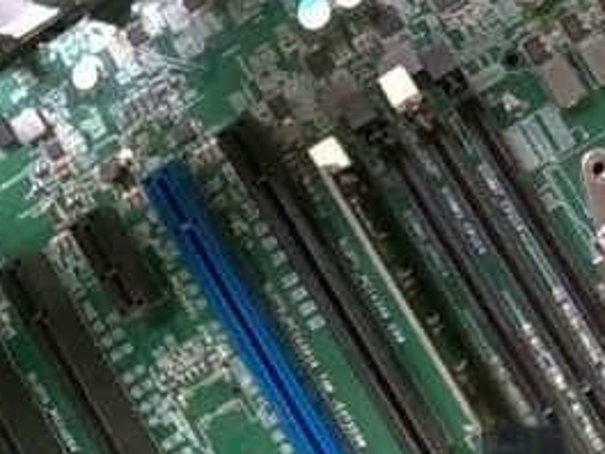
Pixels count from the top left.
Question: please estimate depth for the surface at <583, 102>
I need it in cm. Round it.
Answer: I'd say 20 cm.

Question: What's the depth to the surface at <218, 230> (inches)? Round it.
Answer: I'd estimate 9 in.

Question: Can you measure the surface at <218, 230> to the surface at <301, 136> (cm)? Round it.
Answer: Close to 3 cm.

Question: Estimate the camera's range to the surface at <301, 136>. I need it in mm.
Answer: Somewhere near 214 mm.

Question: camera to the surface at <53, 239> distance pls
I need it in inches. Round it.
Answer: 9 in or so.

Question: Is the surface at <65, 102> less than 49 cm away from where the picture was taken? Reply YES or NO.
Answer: YES.

